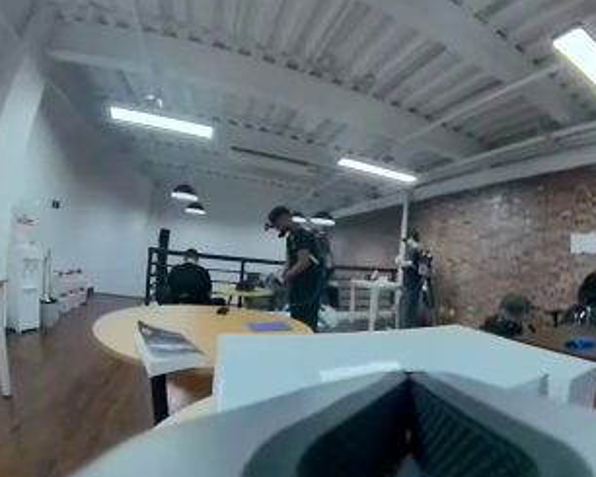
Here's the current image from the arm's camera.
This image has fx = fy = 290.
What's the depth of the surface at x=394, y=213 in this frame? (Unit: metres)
4.961 m.
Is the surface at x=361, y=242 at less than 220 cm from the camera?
Nope.
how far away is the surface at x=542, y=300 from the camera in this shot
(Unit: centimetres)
239.4 cm.
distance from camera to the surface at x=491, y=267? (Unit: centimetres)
315.6 cm.
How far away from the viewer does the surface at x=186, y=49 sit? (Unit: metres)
2.476 m.
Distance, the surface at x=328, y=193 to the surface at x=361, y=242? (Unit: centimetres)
112.0 cm.
